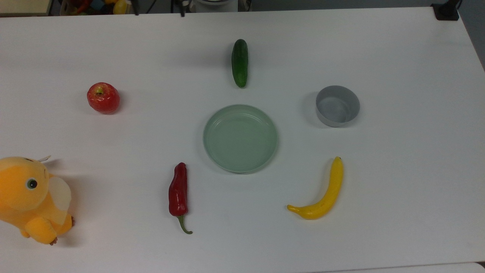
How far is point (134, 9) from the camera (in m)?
0.666
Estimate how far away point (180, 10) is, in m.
0.663
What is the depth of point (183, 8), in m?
0.664
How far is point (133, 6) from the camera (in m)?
0.660
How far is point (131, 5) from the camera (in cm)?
65.8
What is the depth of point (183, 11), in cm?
66.7
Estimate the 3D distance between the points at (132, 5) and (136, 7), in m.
0.014
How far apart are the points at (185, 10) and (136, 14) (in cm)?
10.0
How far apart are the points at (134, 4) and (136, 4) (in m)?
0.011
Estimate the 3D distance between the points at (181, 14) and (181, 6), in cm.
2.0
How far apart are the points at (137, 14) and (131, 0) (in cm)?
3.3
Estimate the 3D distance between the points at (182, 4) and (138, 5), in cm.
9.6
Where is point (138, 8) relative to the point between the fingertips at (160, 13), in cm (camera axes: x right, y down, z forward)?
-4.3, -0.7, -0.3
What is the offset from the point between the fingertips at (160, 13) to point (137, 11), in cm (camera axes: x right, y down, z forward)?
-4.3, 0.0, -0.9
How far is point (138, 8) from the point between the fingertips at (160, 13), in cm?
4.4
